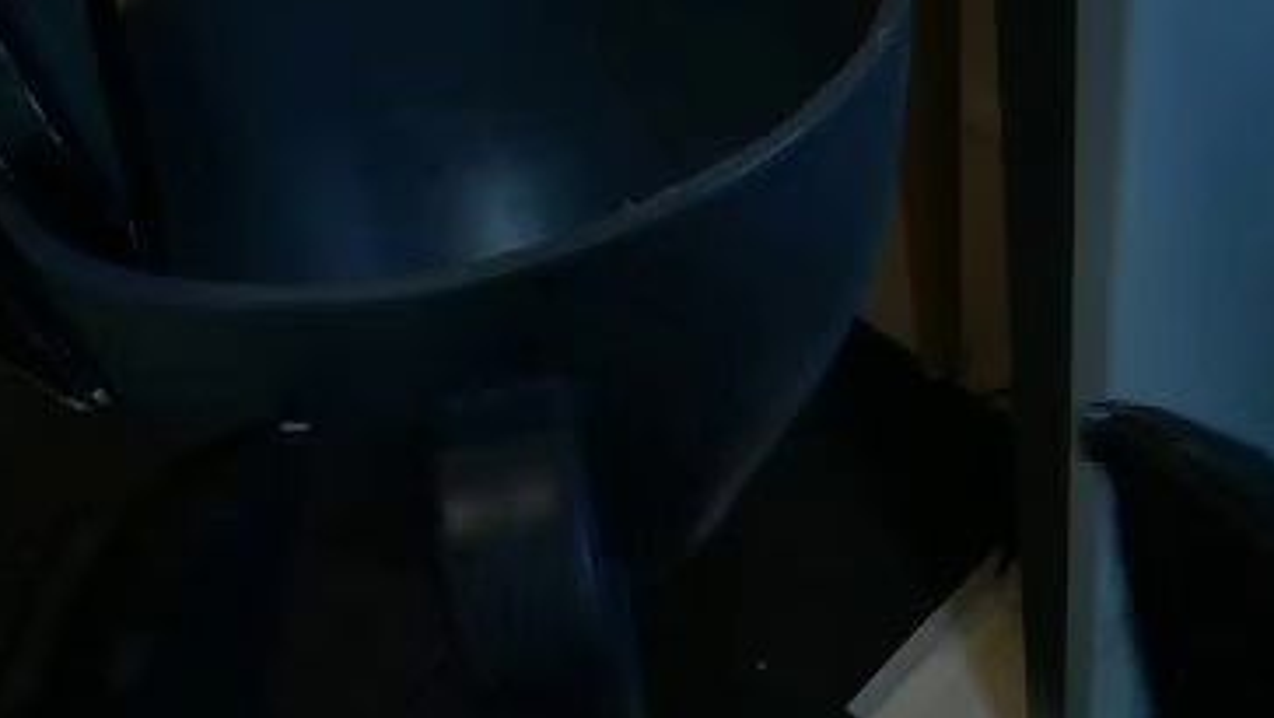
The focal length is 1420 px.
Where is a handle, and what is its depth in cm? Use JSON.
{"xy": [523, 551], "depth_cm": 9.4}
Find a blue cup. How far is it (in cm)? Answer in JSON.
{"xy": [509, 201], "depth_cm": 19.2}
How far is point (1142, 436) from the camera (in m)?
0.101
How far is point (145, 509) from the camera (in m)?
0.088
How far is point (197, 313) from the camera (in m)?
0.111
